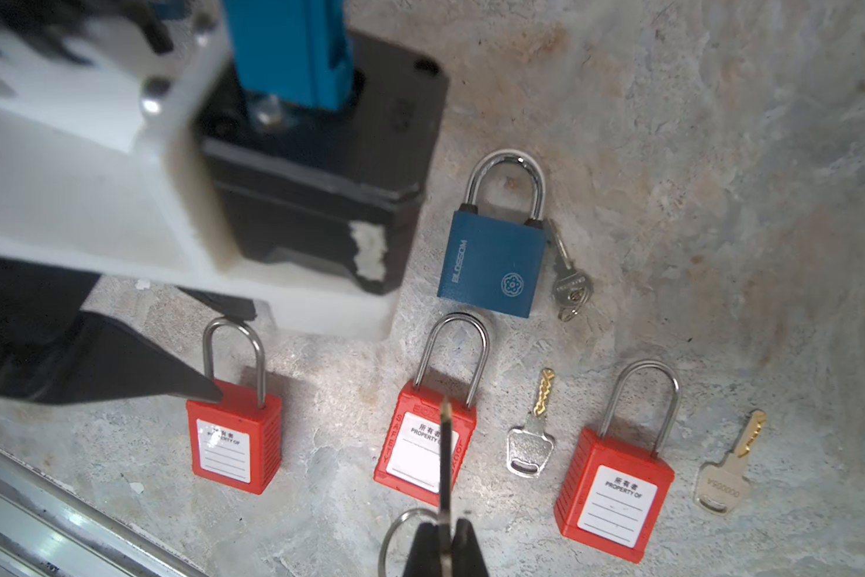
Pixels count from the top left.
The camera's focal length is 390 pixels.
Prompt: After mirroring the image left-to-right, would the padlock shackle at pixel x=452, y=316 sit to the right or left of the red padlock at pixel x=616, y=482?
Response: right

Prompt: In which direction, left or right, would the red padlock at pixel x=616, y=482 travel across the frame if it were brought toward the middle?
Response: left

